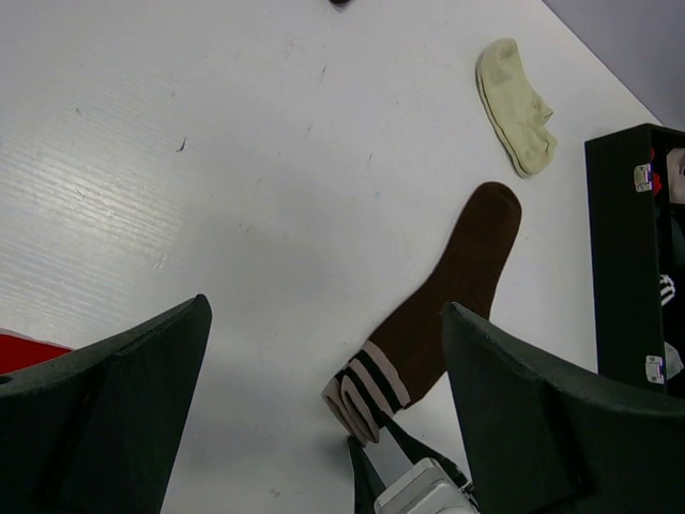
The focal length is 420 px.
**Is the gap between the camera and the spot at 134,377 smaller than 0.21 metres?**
yes

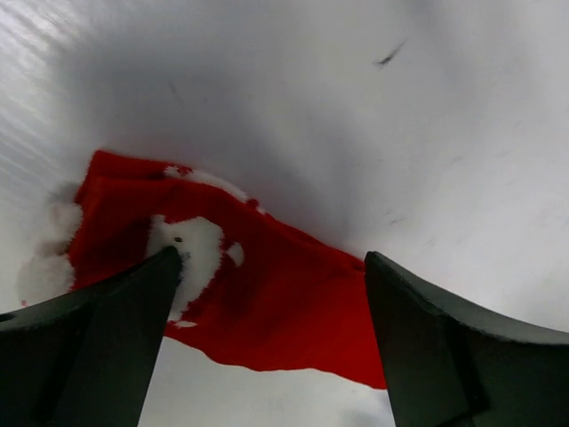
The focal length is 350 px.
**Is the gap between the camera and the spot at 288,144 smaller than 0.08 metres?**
no

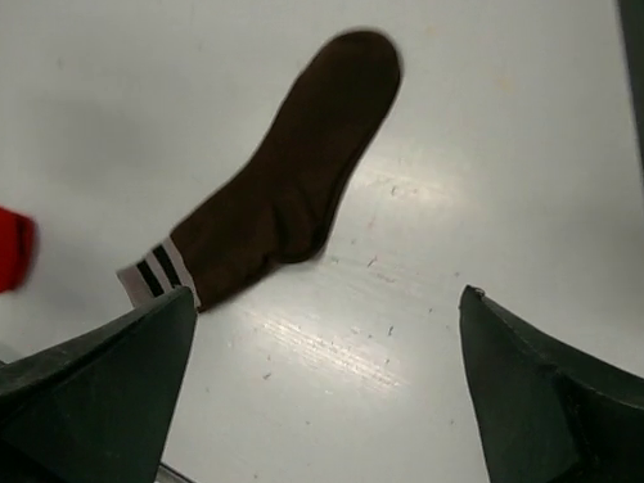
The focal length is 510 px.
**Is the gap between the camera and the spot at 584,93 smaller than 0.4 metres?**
yes

